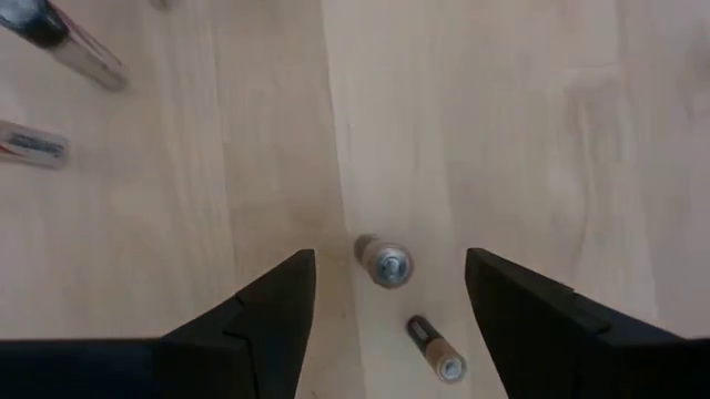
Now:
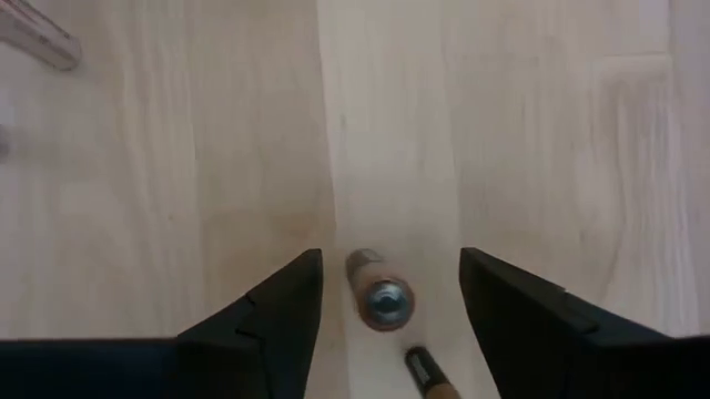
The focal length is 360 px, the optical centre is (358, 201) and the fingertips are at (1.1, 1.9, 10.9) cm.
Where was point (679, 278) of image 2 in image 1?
[636, 253]
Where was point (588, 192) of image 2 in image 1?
[557, 183]
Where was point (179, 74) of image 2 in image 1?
[210, 90]
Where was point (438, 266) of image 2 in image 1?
[434, 247]
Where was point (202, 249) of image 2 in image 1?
[232, 237]
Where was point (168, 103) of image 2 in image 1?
[201, 115]
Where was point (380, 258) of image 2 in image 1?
[384, 240]
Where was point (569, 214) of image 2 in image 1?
[541, 202]
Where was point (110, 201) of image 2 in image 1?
[154, 199]
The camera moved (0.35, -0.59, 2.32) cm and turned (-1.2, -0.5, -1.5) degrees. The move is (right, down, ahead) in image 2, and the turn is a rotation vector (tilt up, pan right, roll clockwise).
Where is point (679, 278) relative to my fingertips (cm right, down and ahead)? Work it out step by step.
Match in image 1: (636, 253)
Lens distortion: small
With the camera's turn undone = (636, 253) rotated by (1.2, 0.5, 1.5) degrees = (639, 253)
Disparity in x = 639 - 679 = -40 px
Pixels from centre = 639 - 358 = 281 px
Depth = (focal length · move right - pixels from centre · move ahead) / disparity = (360 · 0.35 - 281 · 2.32) / (-40) = (126 - 651.92) / (-40) = -525.92 / (-40) = 13.1 cm
Right of the camera = (x - centre x) · depth / focal length = (679 - 358) · 13.1 / 360 = 11.7 cm
Down from the camera = (y - centre y) · depth / focal length = (278 - 201) · 13.1 / 360 = 2.8 cm
Offset = (right, down, depth) - fingertips = (11.7, 2.8, 13.1) - (1.1, 1.9, 10.9) = (10.6, 0.9, 2.2) cm
Between the fingers? no
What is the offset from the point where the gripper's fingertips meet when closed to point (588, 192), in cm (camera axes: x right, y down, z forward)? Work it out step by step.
Match in image 1: (557, 183)
Lens distortion: small
With the camera's turn undone = (557, 183) rotated by (1.2, 0.5, 1.5) degrees = (562, 181)
Disparity in x = 562 - 588 = -26 px
Pixels from centre = 562 - 358 = 204 px
Depth = (focal length · move right - pixels from centre · move ahead) / disparity = (360 · 0.35 - 204 · 2.32) / (-26) = (126 - 473.28) / (-26) = -347.28 / (-26) = 13.4 cm
Right of the camera = (x - centre x) · depth / focal length = (588 - 358) · 13.4 / 360 = 8.6 cm
Down from the camera = (y - centre y) · depth / focal length = (192 - 201) · 13.4 / 360 = -0.3 cm
Offset = (right, down, depth) - fingertips = (8.6, -0.3, 13.4) - (1.1, 1.9, 10.9) = (7.5, -2.2, 2.5) cm
Between the fingers? no
